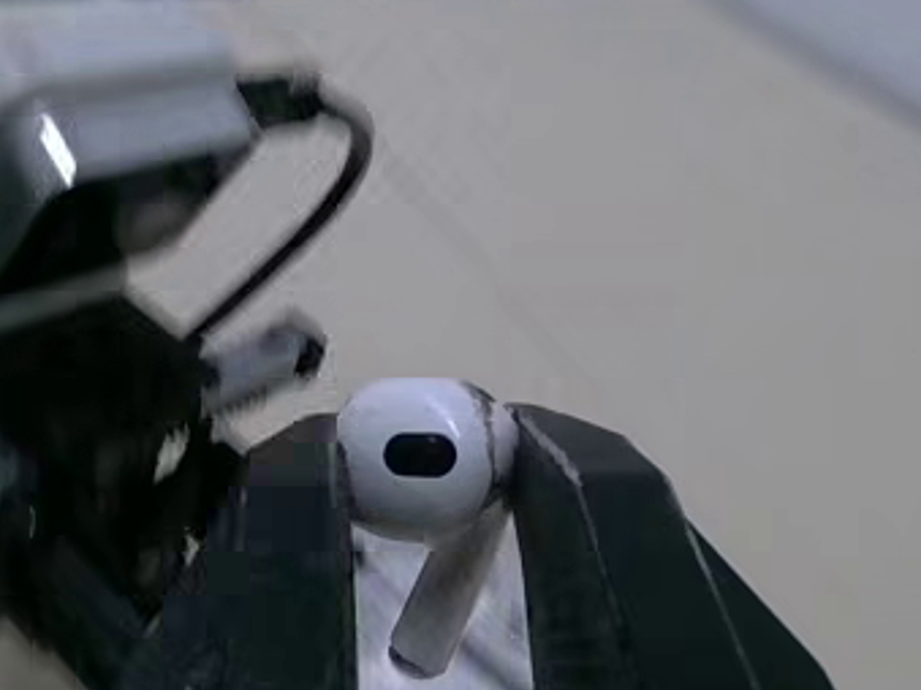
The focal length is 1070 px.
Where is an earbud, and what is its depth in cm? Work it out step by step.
Location: (430, 444)
Edge pixels: (426, 378), (426, 539)
Span in pixels = 539 − 378 = 161 px
Real span ≈ 1.5 cm
Distance = focal length × real span ÷ span in pixels = 1070 × 1.5 ÷ 161 = 10.0 cm
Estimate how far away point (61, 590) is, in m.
0.18
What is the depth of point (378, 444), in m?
0.09
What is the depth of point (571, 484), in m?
0.08
